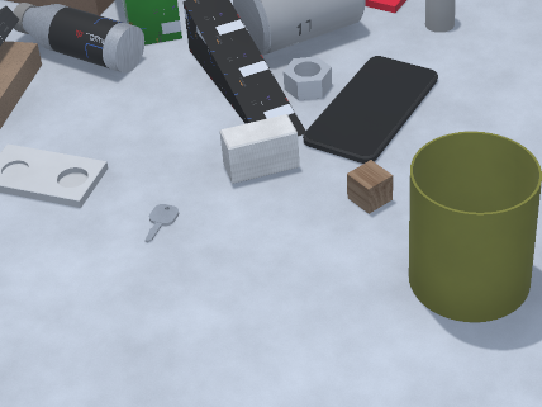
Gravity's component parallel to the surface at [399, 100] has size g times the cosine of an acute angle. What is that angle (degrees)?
90
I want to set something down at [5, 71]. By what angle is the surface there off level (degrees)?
0
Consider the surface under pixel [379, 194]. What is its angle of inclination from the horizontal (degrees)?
90
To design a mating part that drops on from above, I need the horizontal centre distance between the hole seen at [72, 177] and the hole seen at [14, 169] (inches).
2
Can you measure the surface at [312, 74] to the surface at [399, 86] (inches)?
3
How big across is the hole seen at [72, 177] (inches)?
1
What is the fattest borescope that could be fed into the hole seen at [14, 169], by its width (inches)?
1
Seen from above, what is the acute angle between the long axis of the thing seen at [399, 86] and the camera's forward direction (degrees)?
34
